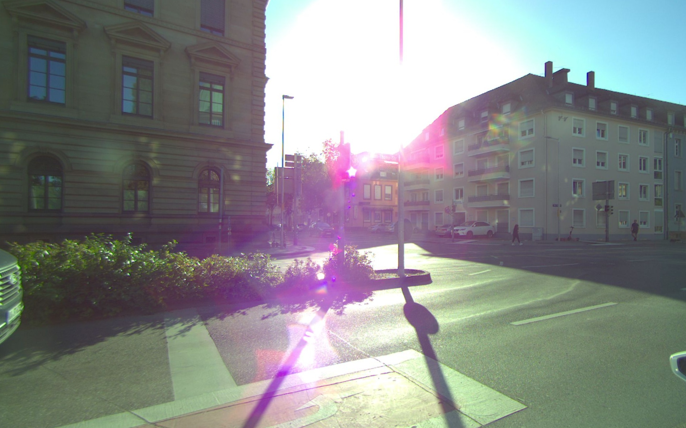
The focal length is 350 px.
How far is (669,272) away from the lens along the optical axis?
10103 mm

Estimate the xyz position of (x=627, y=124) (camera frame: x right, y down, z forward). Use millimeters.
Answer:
(28369, -8587, 35090)

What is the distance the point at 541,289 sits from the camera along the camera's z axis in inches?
295

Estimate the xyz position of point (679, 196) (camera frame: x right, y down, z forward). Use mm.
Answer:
(36504, -1825, 38127)

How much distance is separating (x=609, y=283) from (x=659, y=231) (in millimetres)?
39291

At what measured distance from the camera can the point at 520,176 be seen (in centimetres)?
3332

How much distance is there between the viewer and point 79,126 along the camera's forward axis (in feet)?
52.5

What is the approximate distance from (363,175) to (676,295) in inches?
1963

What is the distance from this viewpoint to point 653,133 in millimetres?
36828

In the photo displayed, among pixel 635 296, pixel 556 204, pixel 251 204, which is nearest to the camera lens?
pixel 635 296

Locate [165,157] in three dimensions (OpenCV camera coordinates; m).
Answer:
(-8.91, -2.73, 17.80)

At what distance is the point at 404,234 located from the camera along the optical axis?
940 centimetres

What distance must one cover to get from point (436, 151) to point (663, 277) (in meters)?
36.5

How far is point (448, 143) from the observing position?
4229cm

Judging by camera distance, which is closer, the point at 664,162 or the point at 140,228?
the point at 140,228

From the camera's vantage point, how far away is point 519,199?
3344cm

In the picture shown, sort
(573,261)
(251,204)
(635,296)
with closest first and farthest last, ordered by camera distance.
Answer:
(635,296) < (573,261) < (251,204)

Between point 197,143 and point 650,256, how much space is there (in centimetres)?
2138

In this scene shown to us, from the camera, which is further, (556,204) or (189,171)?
(556,204)

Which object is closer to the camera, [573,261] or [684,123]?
[573,261]

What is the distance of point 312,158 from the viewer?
183 feet

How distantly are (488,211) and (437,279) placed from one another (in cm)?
3072

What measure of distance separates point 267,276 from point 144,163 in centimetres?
1372
